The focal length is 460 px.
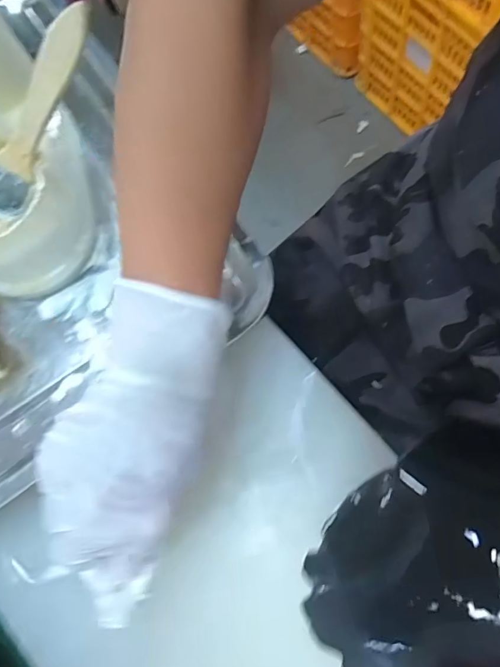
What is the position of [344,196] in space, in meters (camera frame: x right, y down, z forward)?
(0.105, -0.140, 0.486)

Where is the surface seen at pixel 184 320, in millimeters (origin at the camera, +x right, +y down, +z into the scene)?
(-30, -4, 236)

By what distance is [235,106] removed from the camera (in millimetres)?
245

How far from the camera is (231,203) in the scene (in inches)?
10.21

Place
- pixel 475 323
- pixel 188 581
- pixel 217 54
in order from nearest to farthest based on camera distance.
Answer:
pixel 217 54 < pixel 188 581 < pixel 475 323

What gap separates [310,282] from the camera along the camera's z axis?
1.518 ft

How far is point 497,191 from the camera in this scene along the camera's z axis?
0.23 meters

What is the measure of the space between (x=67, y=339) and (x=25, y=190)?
0.10m

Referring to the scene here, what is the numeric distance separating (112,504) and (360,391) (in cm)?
27.6

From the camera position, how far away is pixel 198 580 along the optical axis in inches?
11.03

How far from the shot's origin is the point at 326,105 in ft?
4.20

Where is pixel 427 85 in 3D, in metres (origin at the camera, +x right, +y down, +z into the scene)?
(0.432, -0.574, 1.081)

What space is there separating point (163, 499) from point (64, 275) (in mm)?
187

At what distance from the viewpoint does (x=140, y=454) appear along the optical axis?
233 mm

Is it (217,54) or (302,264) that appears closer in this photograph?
(217,54)

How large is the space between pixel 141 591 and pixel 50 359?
165mm

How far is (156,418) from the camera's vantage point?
238 millimetres

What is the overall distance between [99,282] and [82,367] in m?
0.06

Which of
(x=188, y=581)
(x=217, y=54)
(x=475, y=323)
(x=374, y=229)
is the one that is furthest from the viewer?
(x=374, y=229)

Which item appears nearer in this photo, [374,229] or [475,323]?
[475,323]

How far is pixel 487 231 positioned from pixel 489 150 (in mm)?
47

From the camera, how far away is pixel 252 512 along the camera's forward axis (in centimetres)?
28.5

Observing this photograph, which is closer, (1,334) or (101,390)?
(101,390)
